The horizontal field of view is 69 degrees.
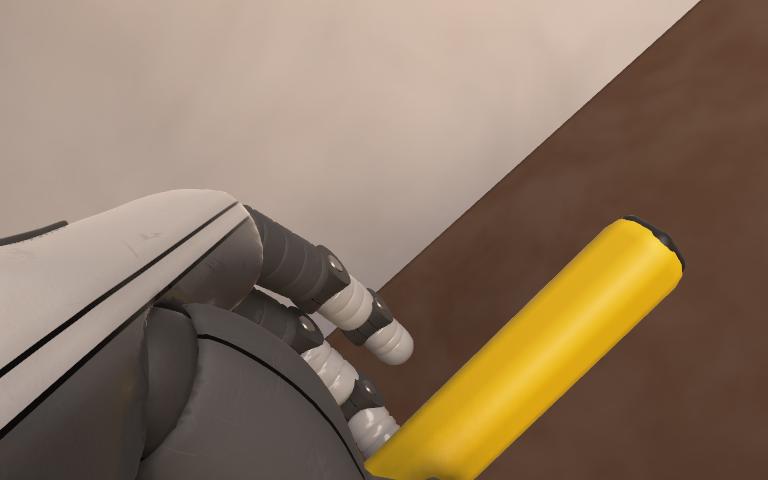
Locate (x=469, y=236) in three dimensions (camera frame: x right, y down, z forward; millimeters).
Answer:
(56, -2, 367)

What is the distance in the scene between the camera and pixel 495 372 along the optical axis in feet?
0.50

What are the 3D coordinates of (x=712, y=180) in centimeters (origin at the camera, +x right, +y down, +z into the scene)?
(16.3, -3.0, 27.9)

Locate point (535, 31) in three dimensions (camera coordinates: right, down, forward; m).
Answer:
(0.314, -0.432, 1.164)

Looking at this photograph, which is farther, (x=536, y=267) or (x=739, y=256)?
(x=536, y=267)

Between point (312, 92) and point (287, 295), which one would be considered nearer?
point (287, 295)

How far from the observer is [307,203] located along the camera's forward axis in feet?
4.01

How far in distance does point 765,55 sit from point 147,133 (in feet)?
3.21

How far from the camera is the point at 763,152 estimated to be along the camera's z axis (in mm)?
270

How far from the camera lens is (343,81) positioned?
3.595 ft

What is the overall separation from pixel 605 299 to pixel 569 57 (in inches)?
47.40

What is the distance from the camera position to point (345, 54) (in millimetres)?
1068

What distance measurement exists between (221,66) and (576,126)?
31.86 inches

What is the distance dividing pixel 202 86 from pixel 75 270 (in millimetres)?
1028

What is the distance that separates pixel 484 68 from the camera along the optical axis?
117.5cm

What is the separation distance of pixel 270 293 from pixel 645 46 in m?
1.03

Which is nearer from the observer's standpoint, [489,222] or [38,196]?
[489,222]

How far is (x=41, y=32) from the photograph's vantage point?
897 millimetres

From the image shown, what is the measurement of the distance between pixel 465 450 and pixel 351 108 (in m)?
1.04

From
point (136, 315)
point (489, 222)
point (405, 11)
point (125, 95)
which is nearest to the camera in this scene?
point (136, 315)

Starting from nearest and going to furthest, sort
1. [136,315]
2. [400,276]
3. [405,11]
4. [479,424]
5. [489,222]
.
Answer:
[136,315]
[479,424]
[489,222]
[400,276]
[405,11]

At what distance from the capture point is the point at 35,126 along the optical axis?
97.0 cm

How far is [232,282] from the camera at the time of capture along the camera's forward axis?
0.365 ft
